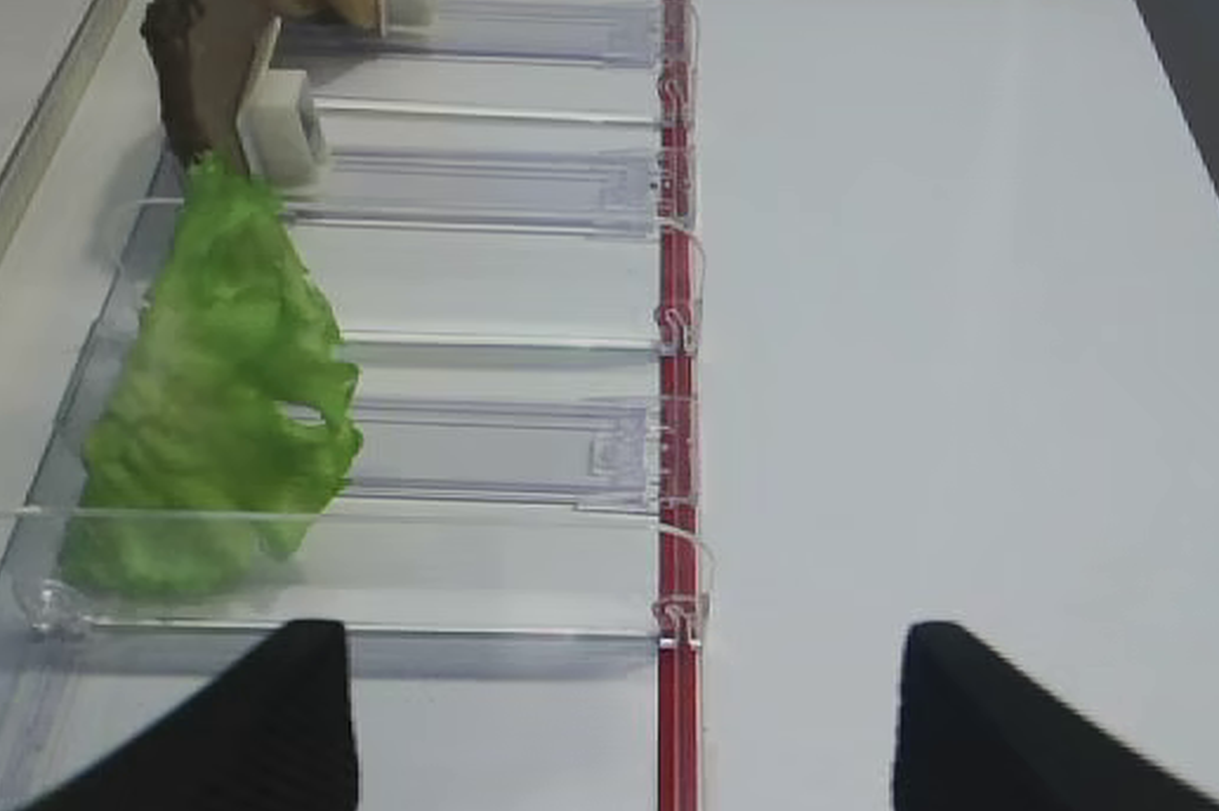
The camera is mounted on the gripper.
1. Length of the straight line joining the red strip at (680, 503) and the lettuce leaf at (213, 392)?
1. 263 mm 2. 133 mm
2.
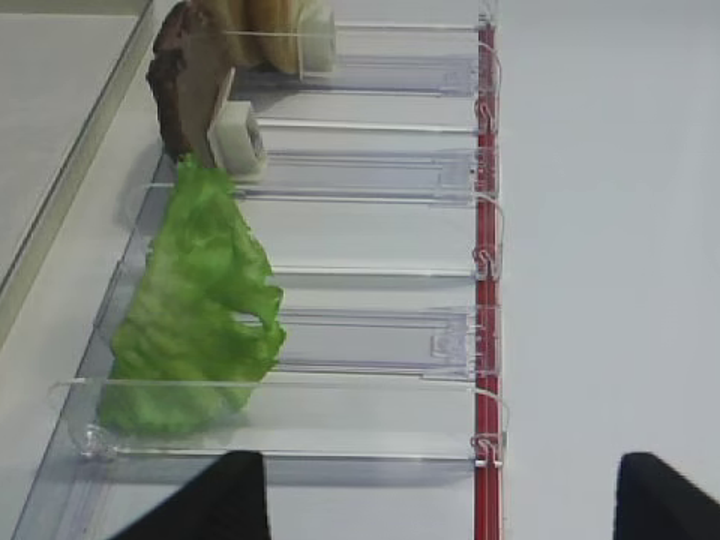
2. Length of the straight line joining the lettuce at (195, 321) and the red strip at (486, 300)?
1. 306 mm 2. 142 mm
2.
